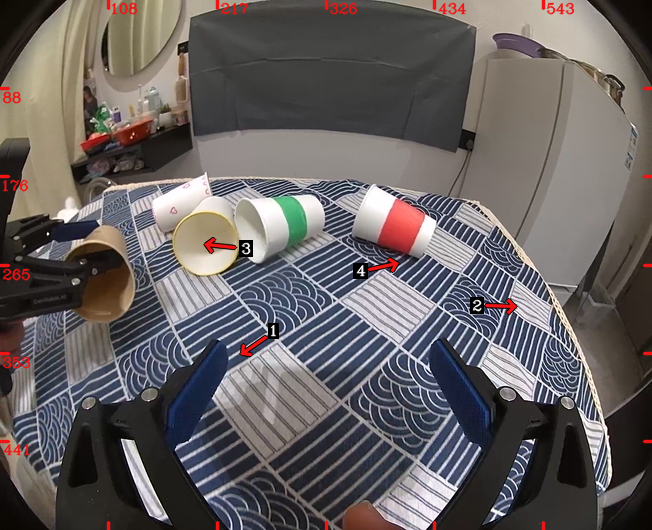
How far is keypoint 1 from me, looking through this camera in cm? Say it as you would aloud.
Nineteen centimetres
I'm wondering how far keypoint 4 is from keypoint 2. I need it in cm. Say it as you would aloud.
Seventeen centimetres
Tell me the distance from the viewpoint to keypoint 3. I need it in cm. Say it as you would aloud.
Twenty-six centimetres
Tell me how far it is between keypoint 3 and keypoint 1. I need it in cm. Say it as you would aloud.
Thirteen centimetres
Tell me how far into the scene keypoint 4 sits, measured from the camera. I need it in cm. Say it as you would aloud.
Thirty centimetres
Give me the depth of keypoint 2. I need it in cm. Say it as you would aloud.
Twenty-five centimetres
